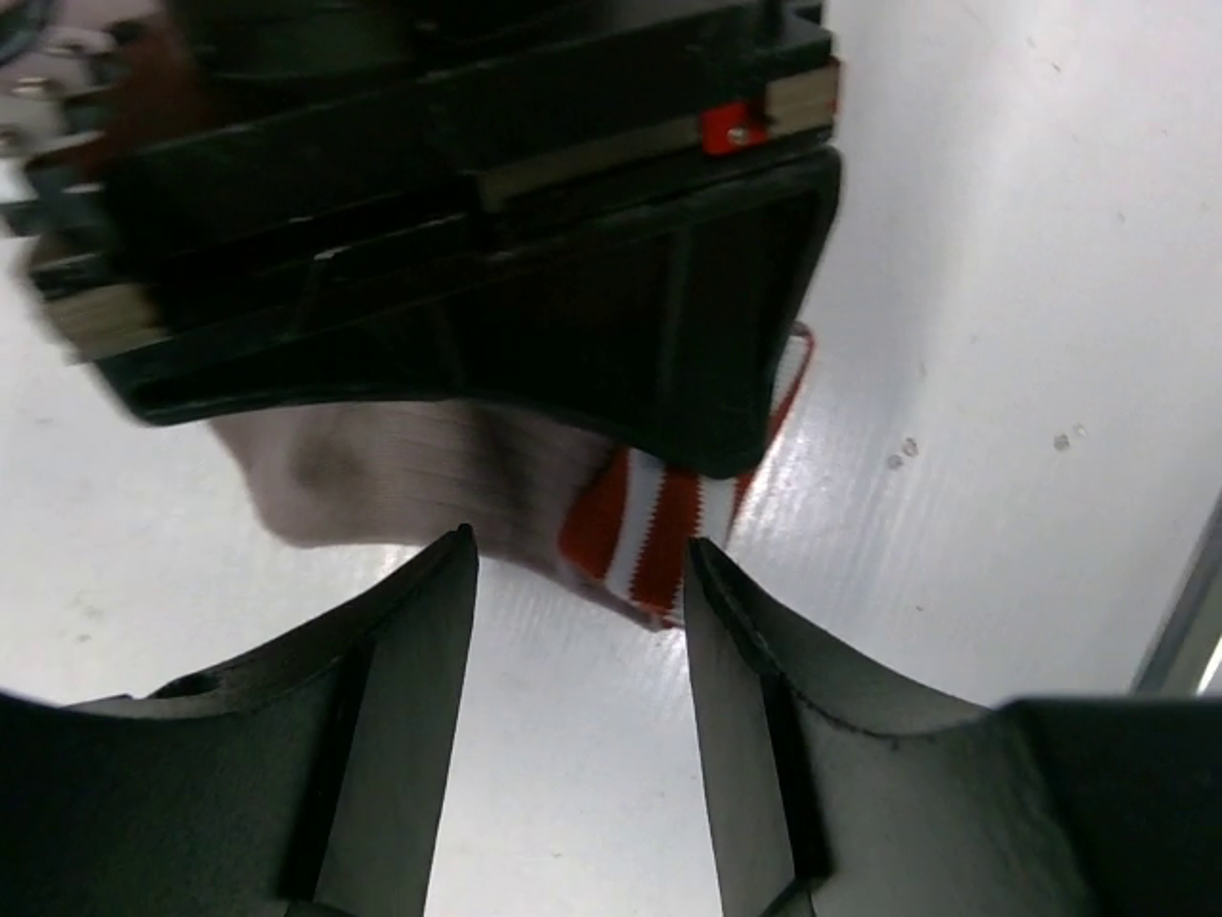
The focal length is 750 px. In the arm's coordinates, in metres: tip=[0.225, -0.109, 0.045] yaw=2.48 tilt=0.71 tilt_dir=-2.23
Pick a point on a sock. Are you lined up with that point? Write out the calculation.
Sock: pixel (592, 514)
Where the gripper would land if it went straight down: (584, 520)
Gap right in the image: about 0.002 m
Gap up in the image: about 0.002 m
Image right, in the arm's axes = (cos(yaw), sin(yaw)) = (cos(2.48), sin(2.48)) = (-0.789, 0.614)
Image up, in the arm's axes = (-sin(yaw), cos(yaw)) = (-0.614, -0.789)
Move = gap right * image right + gap up * image up = 0.002 * (-0.789, 0.614) + 0.002 * (-0.614, -0.789) = (-0.003, 0.000) m
Target = tip + move = (0.225, -0.109) + (-0.003, 0.000) = (0.222, -0.109) m
Length of the move = sqrt((-0.003)^2 + 0.000^2) = 0.003 m
Lined up (within 0.02 m)? 0.003 < 0.02, so yes
